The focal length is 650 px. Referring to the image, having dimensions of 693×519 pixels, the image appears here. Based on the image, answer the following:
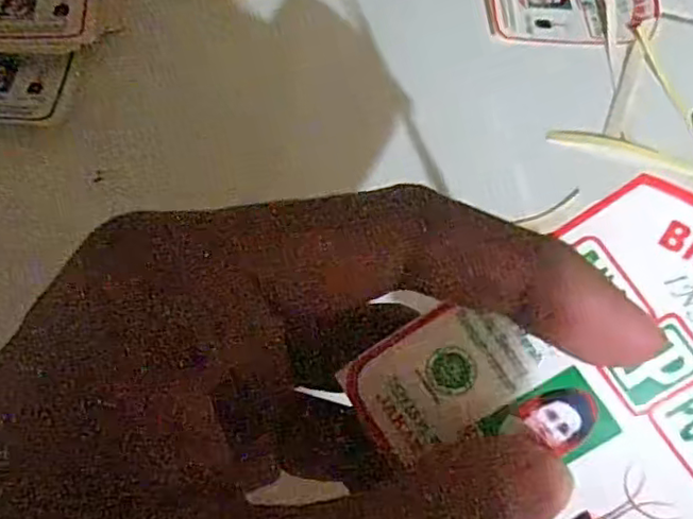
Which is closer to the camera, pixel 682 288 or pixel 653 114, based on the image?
pixel 682 288

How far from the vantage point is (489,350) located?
120 millimetres

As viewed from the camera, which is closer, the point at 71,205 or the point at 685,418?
the point at 685,418

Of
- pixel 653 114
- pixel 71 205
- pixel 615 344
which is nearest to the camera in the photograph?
pixel 615 344

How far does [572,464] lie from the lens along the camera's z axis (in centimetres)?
11.9

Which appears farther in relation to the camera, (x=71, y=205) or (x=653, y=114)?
(x=653, y=114)

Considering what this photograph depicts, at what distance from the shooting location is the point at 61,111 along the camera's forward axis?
222mm

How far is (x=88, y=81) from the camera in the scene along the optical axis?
23.1 centimetres

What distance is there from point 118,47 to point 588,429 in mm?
211

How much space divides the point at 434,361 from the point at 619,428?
1.27 inches

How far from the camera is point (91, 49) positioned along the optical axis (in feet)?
0.781

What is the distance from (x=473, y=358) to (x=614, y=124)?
0.584ft

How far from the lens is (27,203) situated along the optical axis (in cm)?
21.6

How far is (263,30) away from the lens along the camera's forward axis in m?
0.265

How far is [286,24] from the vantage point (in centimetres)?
26.8

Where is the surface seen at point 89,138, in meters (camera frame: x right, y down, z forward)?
(-0.091, -0.043, 0.221)

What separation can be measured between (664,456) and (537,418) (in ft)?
0.068

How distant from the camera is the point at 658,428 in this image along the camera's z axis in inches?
4.66

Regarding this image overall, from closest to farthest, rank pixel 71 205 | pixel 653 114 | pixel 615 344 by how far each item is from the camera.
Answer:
pixel 615 344 → pixel 71 205 → pixel 653 114

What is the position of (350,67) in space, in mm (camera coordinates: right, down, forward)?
(1, -78, 263)

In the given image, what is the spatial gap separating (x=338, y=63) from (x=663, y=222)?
0.174 m

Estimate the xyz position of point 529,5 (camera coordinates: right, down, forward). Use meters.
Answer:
(0.078, -0.110, 0.290)
